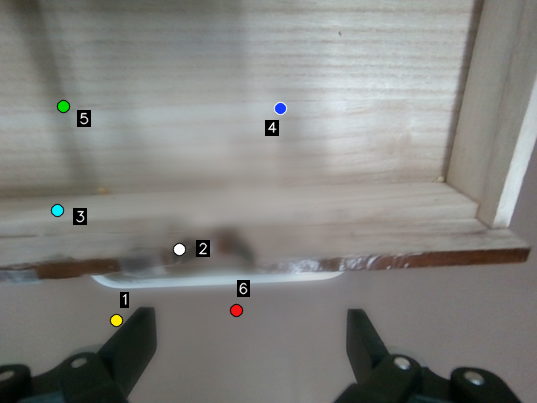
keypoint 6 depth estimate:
38 cm.
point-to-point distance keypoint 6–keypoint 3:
24 cm.
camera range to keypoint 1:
37 cm.
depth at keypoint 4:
20 cm.
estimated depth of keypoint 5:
19 cm.
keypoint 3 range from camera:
19 cm.
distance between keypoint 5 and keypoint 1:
27 cm.
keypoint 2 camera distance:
17 cm.
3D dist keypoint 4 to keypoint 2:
10 cm.
